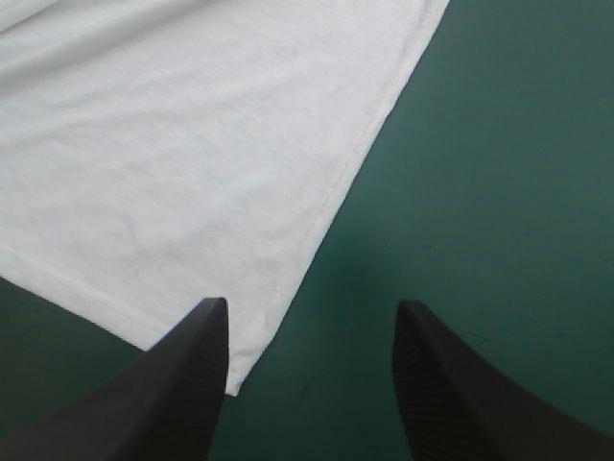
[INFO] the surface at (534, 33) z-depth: 291 millimetres
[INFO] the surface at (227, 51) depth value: 306 millimetres
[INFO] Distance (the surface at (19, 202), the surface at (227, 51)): 164 millimetres
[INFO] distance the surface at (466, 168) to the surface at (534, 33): 92 millimetres
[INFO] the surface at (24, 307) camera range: 306 millimetres
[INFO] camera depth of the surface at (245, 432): 289 millimetres
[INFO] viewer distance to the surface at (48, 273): 304 millimetres
